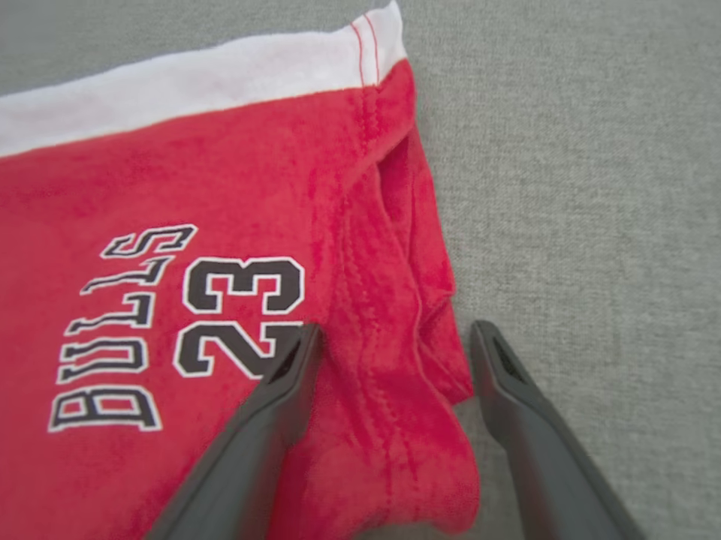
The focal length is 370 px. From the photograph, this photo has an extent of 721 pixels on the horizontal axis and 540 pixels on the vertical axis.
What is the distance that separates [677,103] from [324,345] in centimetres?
14.0

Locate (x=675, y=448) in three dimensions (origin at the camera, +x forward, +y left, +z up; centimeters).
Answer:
(7.2, -6.7, -3.8)

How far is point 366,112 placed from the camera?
11.6 centimetres

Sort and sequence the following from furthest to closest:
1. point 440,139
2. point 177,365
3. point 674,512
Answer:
point 440,139, point 177,365, point 674,512

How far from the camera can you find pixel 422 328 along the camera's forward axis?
0.091 meters

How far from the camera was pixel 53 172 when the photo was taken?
0.128 metres

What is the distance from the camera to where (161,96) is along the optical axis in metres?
0.133

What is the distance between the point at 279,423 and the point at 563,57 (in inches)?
6.05

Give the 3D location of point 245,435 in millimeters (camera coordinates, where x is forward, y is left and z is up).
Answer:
(68, 20, -29)

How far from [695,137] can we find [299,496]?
15.2 centimetres

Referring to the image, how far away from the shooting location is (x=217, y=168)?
0.120m

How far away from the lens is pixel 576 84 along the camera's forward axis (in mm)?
124

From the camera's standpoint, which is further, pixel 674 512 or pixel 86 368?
pixel 86 368

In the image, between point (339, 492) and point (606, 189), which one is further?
point (606, 189)

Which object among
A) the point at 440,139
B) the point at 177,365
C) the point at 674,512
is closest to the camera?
the point at 674,512

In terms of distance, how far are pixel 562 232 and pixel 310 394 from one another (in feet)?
0.255

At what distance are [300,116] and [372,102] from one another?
23 millimetres

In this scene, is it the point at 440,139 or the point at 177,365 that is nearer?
the point at 177,365

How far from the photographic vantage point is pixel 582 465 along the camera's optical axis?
0.189ft

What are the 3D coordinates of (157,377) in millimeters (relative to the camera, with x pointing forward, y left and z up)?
(92, 48, -26)

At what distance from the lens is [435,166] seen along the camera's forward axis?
0.372ft

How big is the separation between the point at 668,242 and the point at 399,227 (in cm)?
7.2

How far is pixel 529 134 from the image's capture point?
115 mm
